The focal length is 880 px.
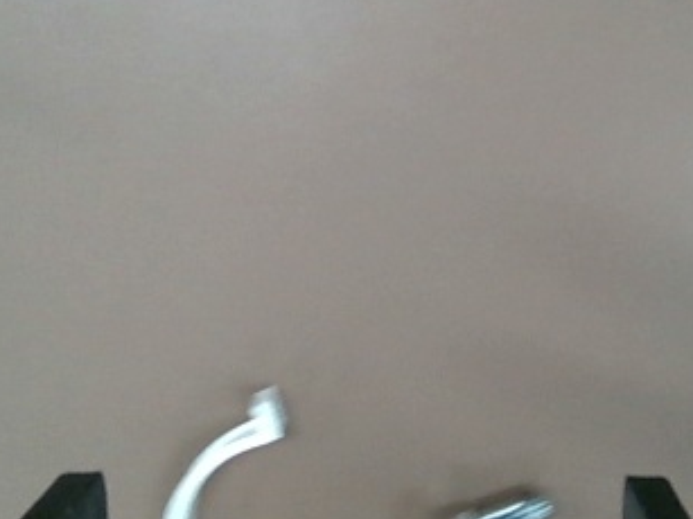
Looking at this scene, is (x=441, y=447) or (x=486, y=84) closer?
(x=486, y=84)

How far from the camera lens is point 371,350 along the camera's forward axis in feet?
1.814

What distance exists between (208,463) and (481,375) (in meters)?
0.178

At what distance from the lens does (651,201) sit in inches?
20.38

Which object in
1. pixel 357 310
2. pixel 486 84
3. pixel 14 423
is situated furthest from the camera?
pixel 14 423

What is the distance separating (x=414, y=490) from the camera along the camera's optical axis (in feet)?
1.859

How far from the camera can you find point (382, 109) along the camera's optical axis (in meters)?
0.525

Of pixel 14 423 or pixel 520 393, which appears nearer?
pixel 520 393

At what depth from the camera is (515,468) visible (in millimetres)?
557

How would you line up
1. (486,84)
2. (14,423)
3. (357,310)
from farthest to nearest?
(14,423) → (357,310) → (486,84)

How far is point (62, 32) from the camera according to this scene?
21.17 inches

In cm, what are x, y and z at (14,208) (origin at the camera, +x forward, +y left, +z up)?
(56.1, 20.5, 3.3)

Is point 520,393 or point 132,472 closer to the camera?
point 520,393

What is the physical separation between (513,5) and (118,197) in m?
0.268

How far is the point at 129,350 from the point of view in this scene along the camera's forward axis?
1.869ft

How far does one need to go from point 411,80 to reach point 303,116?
0.069m

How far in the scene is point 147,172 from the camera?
1.797ft

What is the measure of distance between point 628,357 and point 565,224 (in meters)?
0.093

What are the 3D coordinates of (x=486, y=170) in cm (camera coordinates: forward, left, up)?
(52.5, -8.5, 5.4)

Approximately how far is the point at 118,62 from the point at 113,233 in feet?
0.347

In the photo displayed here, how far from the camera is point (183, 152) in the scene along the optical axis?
0.543 metres

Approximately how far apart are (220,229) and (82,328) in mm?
110

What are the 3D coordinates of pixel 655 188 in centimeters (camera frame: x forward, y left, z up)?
(51.6, -18.8, 4.3)
